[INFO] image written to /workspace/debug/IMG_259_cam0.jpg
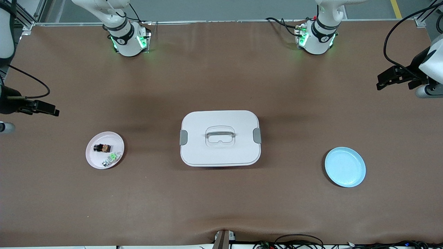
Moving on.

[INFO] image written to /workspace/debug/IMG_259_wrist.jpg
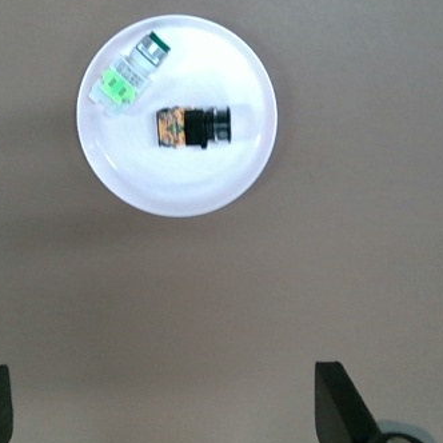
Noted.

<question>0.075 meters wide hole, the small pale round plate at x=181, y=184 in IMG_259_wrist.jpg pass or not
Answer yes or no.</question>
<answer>no</answer>
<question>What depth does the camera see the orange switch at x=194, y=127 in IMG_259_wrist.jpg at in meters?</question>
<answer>0.466 meters</answer>
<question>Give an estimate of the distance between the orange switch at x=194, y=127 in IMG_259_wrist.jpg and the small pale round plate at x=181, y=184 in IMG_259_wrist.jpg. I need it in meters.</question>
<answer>0.067 meters</answer>
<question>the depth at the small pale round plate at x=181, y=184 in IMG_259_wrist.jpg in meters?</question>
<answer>0.507 meters</answer>
